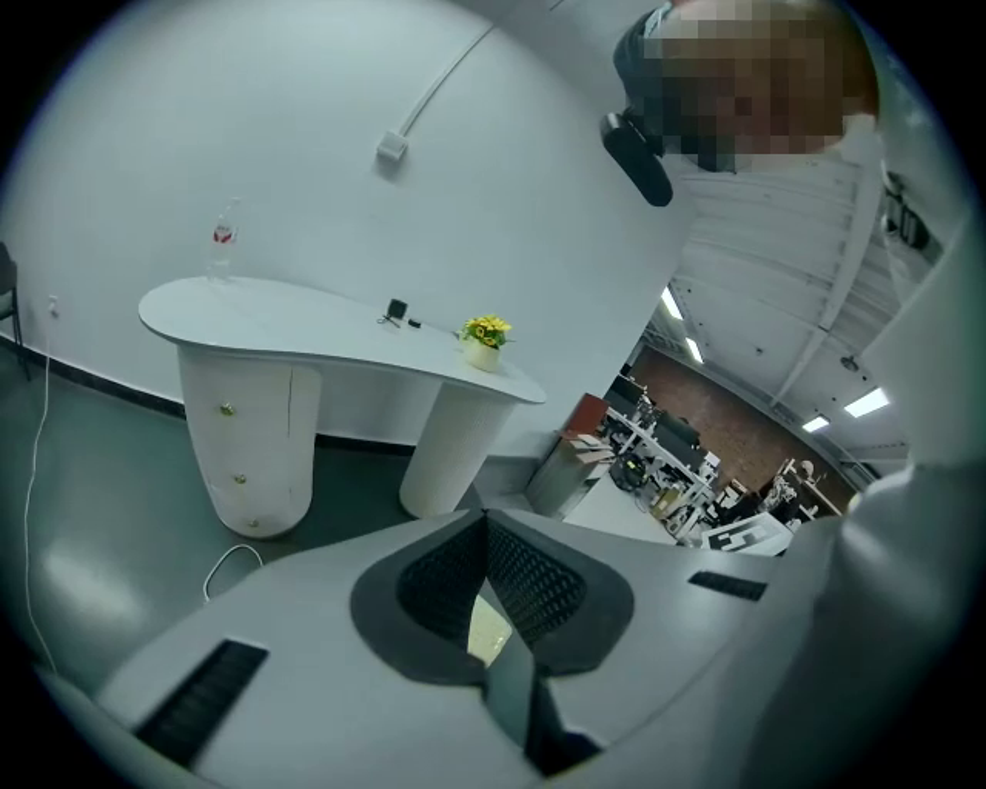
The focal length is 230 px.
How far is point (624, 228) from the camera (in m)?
1.09
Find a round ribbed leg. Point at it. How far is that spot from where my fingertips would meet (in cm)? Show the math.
Where the fingertips would meet: at (506, 501), depth: about 11.0 cm
Round ribbed leg: at (464, 423), depth: about 76.5 cm
Forward = object depth - fingertip depth = 76.5 - 11.0 = 65.5 cm
Right of the fingertips: about -9.3 cm
Down from the fingertips: about 3.9 cm
Straight-line distance = sqrt(forward^2 + right^2 + down^2) = sqrt(65.5^2 + (-9.3)^2 + 3.9^2) = 66.3 cm
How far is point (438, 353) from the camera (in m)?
0.67
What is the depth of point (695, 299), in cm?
273.6
